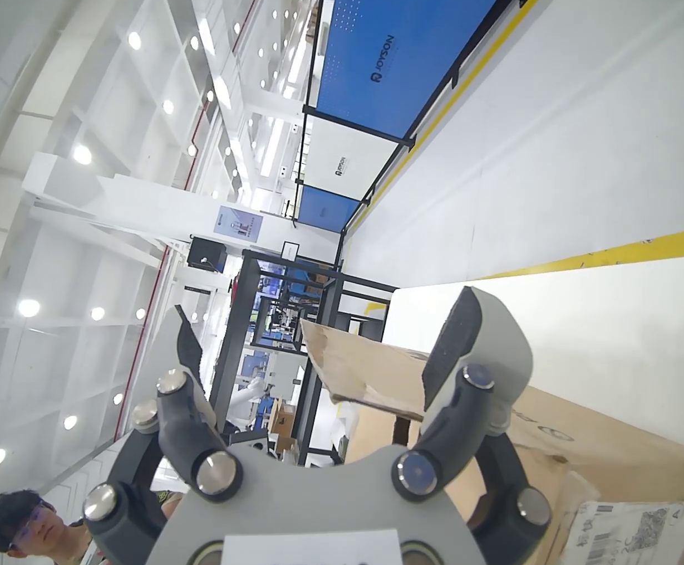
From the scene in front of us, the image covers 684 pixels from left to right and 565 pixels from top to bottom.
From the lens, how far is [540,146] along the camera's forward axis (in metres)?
1.125

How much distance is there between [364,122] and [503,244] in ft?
6.438

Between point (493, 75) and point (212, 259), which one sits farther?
point (212, 259)

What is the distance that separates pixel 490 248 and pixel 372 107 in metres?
1.803

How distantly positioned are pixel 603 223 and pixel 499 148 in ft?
2.509

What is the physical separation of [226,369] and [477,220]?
136.4 centimetres

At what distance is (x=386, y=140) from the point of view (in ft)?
8.777

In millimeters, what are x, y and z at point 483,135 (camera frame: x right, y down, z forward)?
(820, -841, 1541)

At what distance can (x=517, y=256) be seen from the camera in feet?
3.725

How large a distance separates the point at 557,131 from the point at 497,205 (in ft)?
1.232

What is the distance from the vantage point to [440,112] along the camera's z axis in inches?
85.80

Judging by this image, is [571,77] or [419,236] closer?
[571,77]

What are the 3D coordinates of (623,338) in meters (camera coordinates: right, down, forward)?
(0.250, 0.050, 0.235)

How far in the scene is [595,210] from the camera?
2.797 ft

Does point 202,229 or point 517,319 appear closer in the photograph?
point 517,319

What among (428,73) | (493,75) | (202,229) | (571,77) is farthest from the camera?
(202,229)

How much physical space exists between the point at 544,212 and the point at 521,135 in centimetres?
47.1

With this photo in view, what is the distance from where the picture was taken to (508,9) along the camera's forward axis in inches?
58.02

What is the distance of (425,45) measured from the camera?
1.775 meters

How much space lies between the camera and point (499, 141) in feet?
4.575

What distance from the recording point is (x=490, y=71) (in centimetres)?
158.1

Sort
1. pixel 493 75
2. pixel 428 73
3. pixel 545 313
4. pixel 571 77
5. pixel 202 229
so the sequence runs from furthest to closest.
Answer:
pixel 202 229
pixel 428 73
pixel 493 75
pixel 571 77
pixel 545 313

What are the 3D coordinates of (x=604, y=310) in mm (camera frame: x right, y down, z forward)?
(253, 27, 257)
